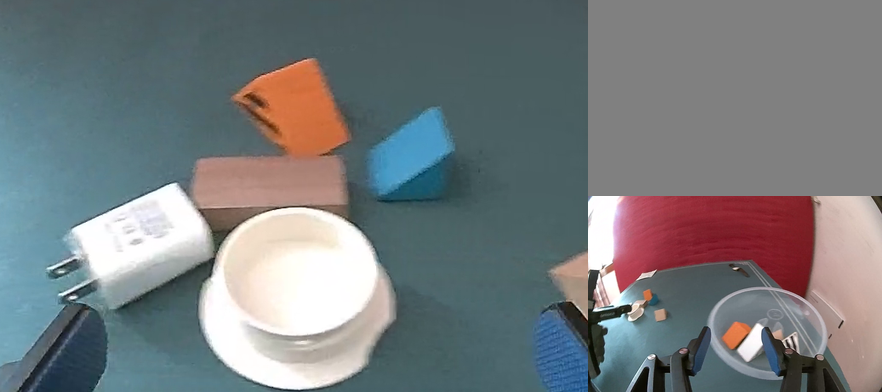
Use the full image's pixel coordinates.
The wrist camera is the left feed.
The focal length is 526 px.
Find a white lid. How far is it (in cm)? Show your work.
Location: (298, 297)
Opposite edges: (218, 252), (375, 347)
Size in pixels = √((375 - 218)² + (347 - 252)²) = 184 px
Physical size ≈ 6.0 cm
Depth = focal length × physical size / size in pixels = 526 × 6.0 / 184 = 17.2 cm
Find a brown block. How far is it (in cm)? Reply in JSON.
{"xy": [271, 187], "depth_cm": 20.0}
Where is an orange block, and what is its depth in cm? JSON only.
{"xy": [294, 107], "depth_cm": 23.1}
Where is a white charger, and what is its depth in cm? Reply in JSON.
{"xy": [139, 257], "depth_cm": 16.5}
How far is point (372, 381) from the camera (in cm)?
15.6
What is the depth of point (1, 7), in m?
0.35
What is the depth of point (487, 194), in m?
0.22
